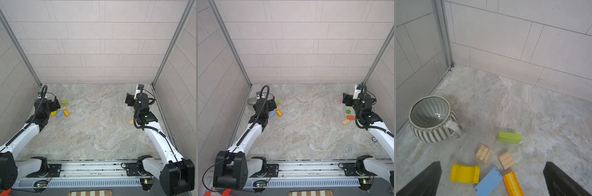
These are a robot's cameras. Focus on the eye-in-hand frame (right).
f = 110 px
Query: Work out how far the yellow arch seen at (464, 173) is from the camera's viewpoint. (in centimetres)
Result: 24.4 cm
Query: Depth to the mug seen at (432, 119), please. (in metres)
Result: 0.299 m
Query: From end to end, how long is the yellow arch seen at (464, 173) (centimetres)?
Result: 5.9 cm
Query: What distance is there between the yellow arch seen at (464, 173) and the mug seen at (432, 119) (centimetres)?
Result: 15.6 cm
